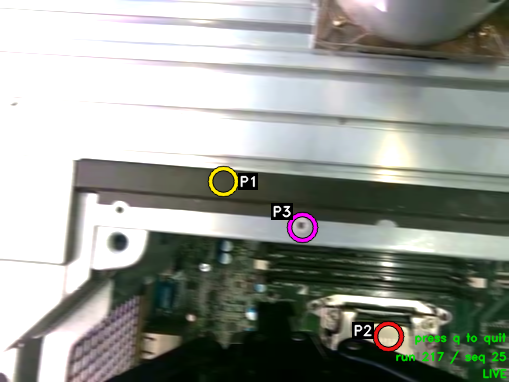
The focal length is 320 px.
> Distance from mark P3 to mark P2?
7.2 inches
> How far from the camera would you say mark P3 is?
3.4 inches
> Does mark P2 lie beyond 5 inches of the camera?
yes
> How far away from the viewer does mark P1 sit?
3.4 inches
